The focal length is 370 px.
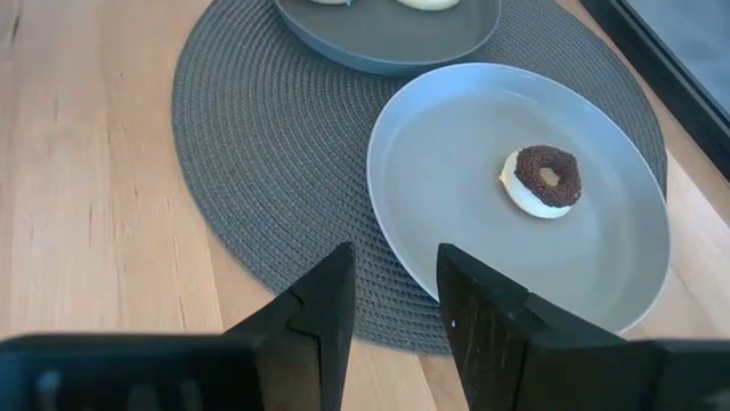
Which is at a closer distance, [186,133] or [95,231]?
[95,231]

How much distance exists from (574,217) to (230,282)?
0.221 metres

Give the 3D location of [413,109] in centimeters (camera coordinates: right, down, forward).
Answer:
(3.5, -6.7, 25.8)

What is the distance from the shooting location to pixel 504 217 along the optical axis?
0.784 ft

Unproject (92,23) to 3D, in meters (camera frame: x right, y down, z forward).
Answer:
(-0.196, -0.132, 0.266)

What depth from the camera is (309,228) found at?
21.9cm

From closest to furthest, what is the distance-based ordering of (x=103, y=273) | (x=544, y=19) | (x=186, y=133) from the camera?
(x=103, y=273) → (x=186, y=133) → (x=544, y=19)

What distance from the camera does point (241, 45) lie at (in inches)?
10.79

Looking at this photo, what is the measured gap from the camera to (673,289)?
0.785 feet

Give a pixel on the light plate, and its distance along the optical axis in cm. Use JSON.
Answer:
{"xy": [457, 171], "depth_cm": 24.9}

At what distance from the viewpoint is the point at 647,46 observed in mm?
323

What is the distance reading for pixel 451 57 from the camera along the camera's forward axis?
0.890 ft

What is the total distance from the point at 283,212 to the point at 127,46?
174 millimetres

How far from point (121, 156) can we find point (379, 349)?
0.624 feet

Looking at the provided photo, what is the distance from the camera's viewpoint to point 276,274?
204mm

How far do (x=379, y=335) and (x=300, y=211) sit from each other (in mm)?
84

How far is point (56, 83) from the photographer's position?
23.9cm

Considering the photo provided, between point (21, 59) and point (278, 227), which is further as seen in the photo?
point (21, 59)
